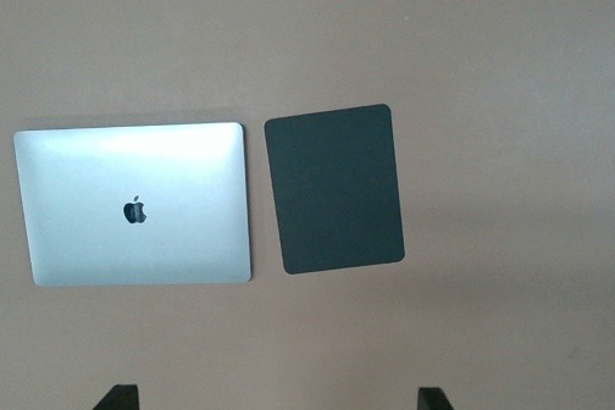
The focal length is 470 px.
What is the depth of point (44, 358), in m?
0.679
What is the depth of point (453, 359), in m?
0.664
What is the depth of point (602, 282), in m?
0.640
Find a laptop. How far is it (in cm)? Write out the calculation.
Pixel: (128, 204)
Opposite edges: (23, 210), (246, 201)
Size in pixels = sqrt((246 - 23)^2 + (210 - 201)^2) = 223 px
True size ≈ 30.6 cm
Distance = focal length * true size / size in pixels = 470 * 30.6 / 223 = 64.5 cm
